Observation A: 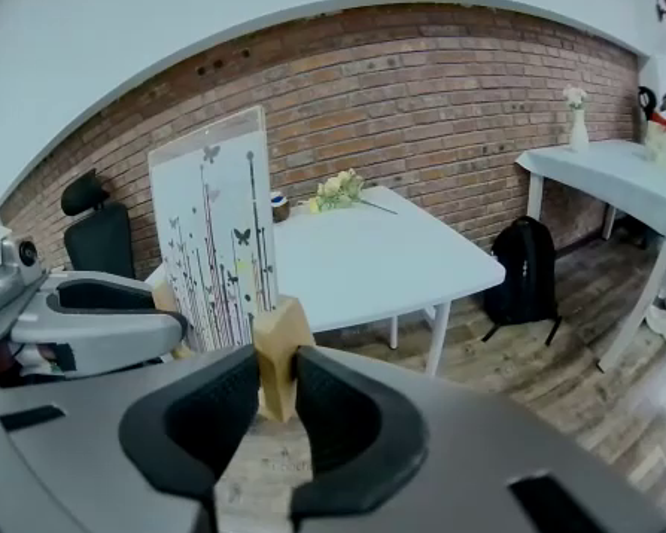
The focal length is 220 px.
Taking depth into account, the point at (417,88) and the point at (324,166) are 0.498 meters apart.
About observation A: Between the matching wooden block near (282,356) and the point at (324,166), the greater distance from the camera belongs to the point at (324,166).
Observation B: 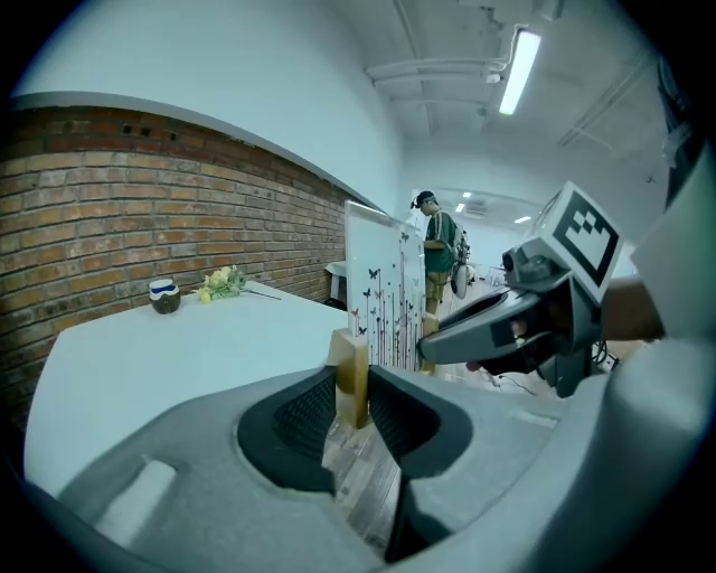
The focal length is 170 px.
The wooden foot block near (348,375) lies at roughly 0.101 meters from the camera.
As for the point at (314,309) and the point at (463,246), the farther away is the point at (463,246).
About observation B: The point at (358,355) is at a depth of 0.100 meters.
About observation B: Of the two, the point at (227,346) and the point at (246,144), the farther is the point at (246,144).
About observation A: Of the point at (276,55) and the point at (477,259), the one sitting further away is the point at (276,55).
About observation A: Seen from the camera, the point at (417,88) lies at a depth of 0.729 meters.
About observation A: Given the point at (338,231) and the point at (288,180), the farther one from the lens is the point at (288,180).
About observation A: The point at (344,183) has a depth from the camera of 0.688 meters.
